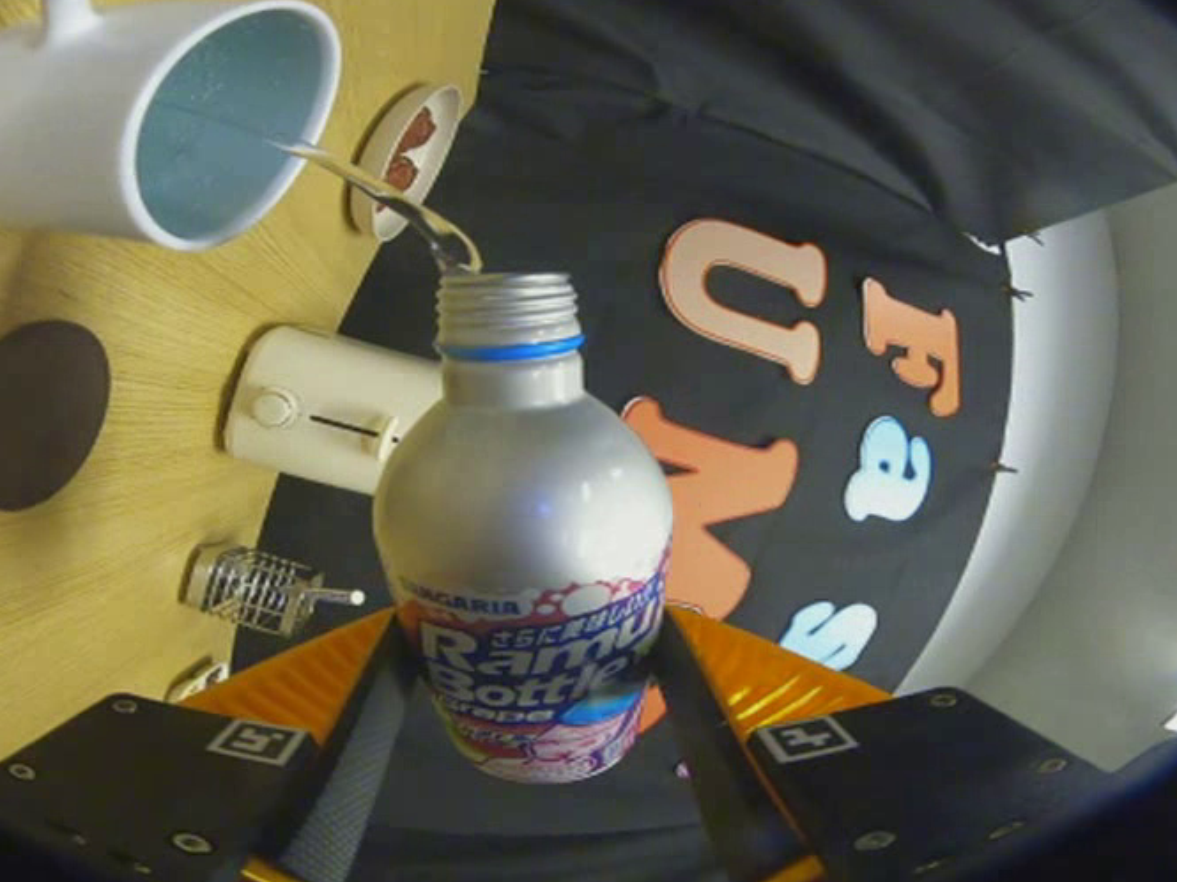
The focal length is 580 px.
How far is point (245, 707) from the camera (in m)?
0.09
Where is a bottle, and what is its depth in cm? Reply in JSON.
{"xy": [523, 487], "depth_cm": 10.3}
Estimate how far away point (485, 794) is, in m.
0.68
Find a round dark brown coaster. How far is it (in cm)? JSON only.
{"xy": [34, 390], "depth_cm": 18.2}
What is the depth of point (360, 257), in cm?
54.4
